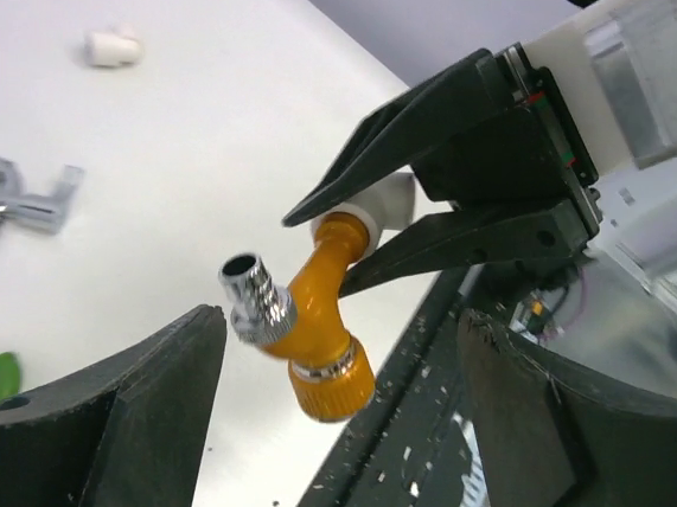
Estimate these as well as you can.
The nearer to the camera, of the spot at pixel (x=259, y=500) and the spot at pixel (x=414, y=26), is the spot at pixel (x=259, y=500).
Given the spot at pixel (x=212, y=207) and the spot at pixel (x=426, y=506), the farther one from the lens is the spot at pixel (x=212, y=207).
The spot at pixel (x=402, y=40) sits eighty-one centimetres from the camera.
